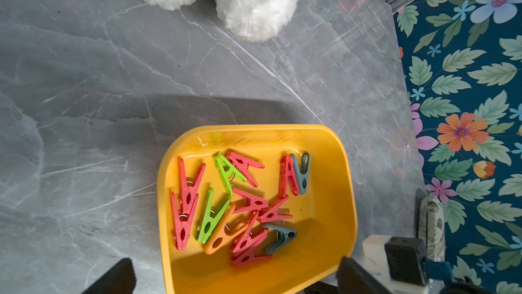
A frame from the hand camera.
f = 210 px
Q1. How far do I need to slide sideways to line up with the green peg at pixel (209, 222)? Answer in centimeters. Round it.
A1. It's 4 centimeters left.

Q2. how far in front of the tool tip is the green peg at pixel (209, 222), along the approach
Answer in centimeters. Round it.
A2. Around 12 centimeters forward.

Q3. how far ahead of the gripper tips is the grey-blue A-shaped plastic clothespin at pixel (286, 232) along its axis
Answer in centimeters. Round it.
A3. That'd be 14 centimeters.

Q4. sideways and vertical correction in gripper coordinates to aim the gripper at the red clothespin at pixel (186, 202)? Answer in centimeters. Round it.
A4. You'd move 6 centimeters left and 6 centimeters down.

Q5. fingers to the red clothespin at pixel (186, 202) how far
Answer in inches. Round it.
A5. I'd put it at 6 inches.

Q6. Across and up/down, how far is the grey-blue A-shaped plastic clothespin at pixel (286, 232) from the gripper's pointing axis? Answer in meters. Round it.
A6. It's 0.06 meters right and 0.13 meters down.

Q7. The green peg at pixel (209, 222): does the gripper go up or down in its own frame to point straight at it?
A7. You'd move down.

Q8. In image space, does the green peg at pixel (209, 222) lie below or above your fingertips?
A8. The green peg at pixel (209, 222) appears above the fingertips in the camera image.

